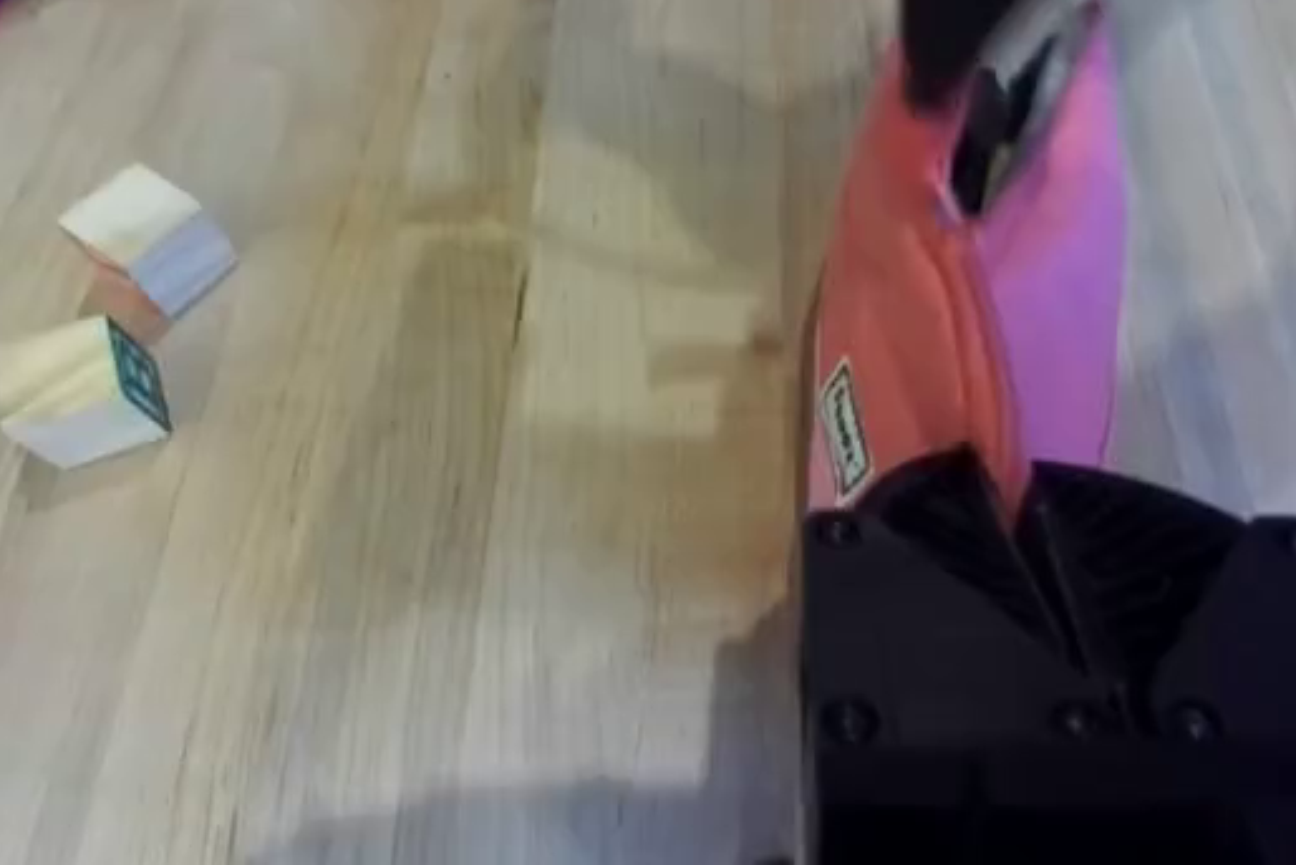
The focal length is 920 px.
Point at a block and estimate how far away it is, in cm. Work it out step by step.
Pixel: (79, 394)
Edges: (56, 328), (99, 457)
Size in the image = √((99 - 56)² + (457 - 328)²) = 136 px
Actual size ≈ 3.9 cm
Distance from the camera = focal length · actual size / size in the image = 920 · 3.9 / 136 = 26.4 cm
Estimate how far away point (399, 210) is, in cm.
32.9
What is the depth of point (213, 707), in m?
0.250
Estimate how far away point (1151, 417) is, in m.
0.325
